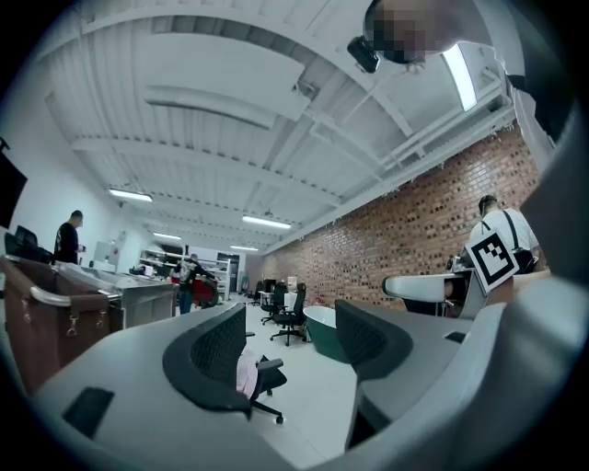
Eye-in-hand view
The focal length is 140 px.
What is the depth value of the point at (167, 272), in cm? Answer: 424.4 centimeters
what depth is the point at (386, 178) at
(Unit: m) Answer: 1.993 meters
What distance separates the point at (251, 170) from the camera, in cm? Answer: 211.1 centimeters
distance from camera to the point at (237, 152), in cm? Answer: 186.7 centimeters
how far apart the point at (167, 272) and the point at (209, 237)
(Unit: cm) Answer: 230.0 centimeters
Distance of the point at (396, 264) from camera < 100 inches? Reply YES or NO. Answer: YES
